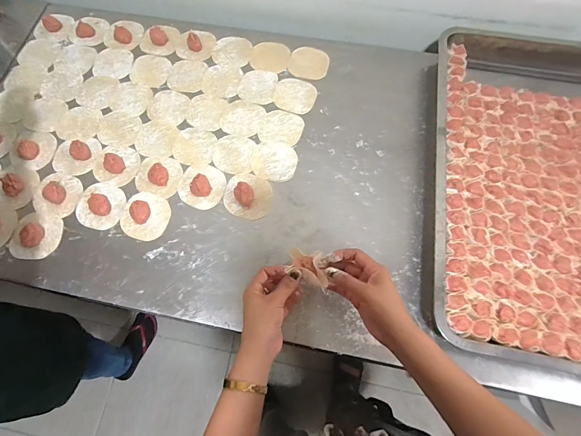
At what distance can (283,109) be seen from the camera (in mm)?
626

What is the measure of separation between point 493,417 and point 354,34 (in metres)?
0.720

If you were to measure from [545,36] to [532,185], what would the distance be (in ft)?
1.139

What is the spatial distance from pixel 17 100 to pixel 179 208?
1.330 ft

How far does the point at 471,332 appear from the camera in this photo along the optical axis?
479 mm

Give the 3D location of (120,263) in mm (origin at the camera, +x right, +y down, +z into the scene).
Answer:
(-272, 72, 492)

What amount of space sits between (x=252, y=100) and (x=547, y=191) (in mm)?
515

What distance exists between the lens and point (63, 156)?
0.548 metres

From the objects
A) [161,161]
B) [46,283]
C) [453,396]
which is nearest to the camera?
[453,396]

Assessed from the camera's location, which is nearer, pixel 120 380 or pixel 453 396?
pixel 453 396

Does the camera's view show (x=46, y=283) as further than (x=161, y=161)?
No

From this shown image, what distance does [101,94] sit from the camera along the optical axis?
0.606 meters

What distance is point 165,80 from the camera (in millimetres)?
629

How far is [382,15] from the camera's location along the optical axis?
2.319 feet

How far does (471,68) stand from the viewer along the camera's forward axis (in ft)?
2.376

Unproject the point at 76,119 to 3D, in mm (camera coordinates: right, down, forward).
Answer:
(-408, -189, 580)

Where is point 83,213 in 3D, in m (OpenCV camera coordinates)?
(-0.347, -0.008, 0.511)

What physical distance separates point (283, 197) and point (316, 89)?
0.243 m

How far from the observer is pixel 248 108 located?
2.031 feet

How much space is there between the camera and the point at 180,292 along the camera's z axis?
1.601 ft

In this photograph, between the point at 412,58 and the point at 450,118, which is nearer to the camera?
the point at 450,118

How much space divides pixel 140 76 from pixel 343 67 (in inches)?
16.23

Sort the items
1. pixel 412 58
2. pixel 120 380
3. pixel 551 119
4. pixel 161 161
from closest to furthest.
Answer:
1. pixel 161 161
2. pixel 551 119
3. pixel 412 58
4. pixel 120 380
